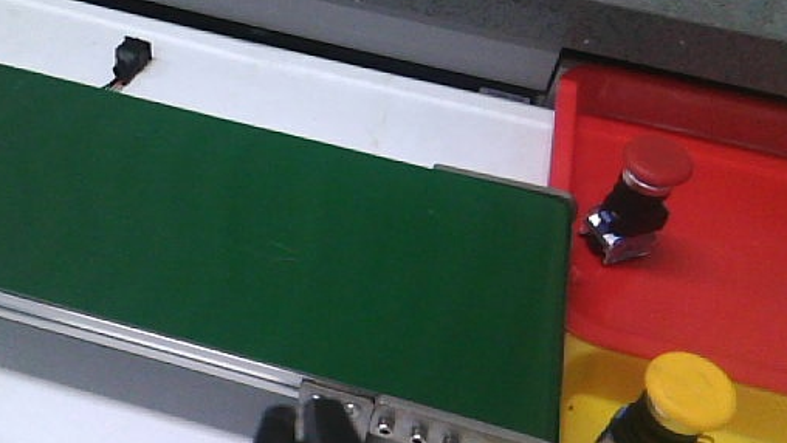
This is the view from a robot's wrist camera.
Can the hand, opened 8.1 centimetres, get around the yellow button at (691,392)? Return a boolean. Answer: true
